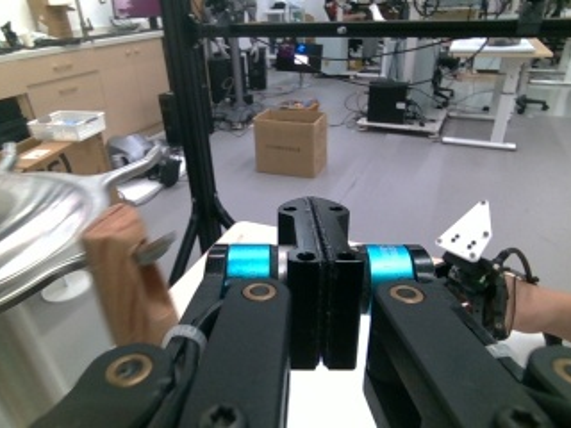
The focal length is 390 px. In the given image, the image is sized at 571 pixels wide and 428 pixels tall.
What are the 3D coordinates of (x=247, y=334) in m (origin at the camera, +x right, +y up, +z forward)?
(-0.006, -0.019, 0.062)

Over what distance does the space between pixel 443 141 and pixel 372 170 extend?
0.82 metres

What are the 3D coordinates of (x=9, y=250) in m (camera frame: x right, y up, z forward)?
(-0.070, -0.009, 0.096)

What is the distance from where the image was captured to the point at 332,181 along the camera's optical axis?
2493mm

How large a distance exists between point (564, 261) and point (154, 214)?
2056 millimetres

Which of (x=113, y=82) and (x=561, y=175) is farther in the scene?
(x=113, y=82)

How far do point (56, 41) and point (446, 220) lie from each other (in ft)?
9.32

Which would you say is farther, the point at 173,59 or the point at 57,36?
the point at 57,36

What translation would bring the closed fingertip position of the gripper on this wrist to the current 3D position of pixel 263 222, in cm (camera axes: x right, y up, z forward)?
(-12.7, -3.6, 196.8)

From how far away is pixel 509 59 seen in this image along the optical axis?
2768 millimetres

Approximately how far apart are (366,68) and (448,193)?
10.122 feet

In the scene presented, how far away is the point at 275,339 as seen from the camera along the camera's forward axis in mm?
61

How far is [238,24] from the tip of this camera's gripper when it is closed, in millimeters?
1270

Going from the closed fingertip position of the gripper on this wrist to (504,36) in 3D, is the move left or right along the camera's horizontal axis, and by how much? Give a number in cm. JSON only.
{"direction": "right", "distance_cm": 52.6}

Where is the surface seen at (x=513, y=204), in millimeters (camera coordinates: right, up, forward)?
(1252, 54, 2162)

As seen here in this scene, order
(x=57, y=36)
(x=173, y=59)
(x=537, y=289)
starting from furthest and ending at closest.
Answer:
(x=57, y=36), (x=173, y=59), (x=537, y=289)

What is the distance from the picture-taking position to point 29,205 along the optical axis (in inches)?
4.28

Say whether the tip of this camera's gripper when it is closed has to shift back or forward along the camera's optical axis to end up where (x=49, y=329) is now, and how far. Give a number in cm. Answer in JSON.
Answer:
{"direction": "forward", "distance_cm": 133.8}

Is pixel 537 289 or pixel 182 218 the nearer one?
pixel 537 289

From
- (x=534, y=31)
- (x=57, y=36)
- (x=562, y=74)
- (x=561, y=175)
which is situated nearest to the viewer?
(x=534, y=31)

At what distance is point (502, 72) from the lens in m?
2.92

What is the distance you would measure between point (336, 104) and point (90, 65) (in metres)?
2.30

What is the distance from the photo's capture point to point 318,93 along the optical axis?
14.353 feet

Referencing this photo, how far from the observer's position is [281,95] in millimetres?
4401

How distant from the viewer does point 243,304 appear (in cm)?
6.9

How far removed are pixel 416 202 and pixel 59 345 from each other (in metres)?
1.85

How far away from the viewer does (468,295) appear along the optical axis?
0.46 metres
